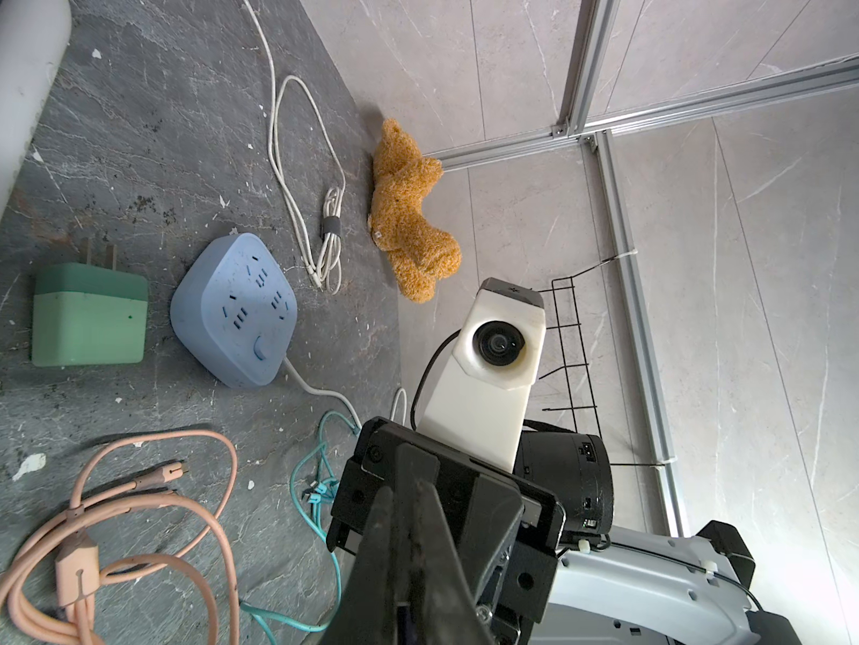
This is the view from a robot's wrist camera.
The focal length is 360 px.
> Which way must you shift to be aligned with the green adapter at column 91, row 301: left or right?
left
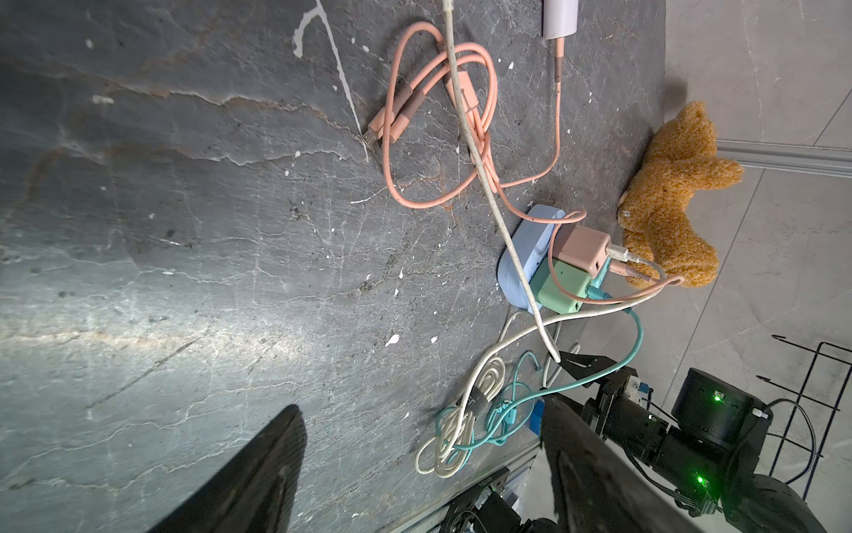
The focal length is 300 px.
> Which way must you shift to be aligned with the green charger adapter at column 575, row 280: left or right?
right
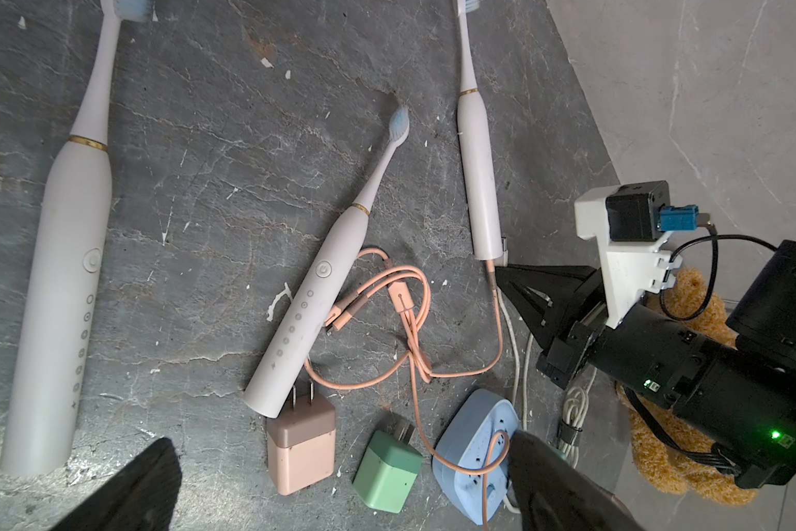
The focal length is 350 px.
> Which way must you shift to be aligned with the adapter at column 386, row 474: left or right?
right
